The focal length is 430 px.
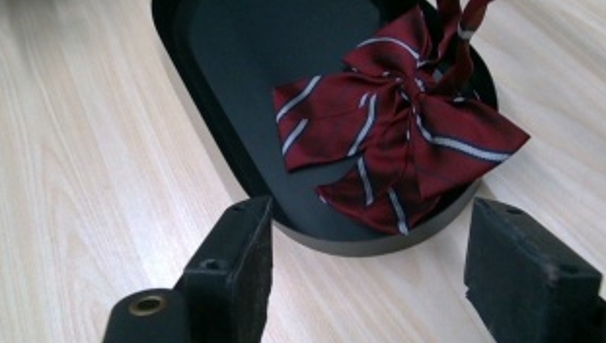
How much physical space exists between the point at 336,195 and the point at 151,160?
141 millimetres

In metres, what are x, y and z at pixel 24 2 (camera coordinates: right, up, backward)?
(-0.256, 0.155, -0.415)

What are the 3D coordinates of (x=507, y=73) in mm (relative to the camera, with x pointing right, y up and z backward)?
(131, 63, -266)

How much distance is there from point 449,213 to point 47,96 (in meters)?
0.318

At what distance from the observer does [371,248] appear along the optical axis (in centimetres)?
21.9

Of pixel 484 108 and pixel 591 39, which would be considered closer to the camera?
pixel 484 108

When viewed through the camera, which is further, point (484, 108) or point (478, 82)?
point (478, 82)

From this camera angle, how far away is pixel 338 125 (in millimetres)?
268

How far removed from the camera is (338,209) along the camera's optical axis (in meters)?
0.223

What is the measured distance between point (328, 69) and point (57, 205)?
0.679ft

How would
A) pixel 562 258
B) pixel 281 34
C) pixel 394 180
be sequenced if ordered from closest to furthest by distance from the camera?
pixel 562 258
pixel 394 180
pixel 281 34

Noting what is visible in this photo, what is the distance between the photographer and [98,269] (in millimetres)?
267

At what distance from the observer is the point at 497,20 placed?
0.939ft

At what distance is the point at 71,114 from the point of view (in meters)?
0.335

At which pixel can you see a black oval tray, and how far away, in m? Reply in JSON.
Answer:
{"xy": [238, 51], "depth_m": 0.320}

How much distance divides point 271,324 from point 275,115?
0.437 ft

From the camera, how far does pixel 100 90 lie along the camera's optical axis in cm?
33.9

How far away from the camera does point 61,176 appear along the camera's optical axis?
309mm
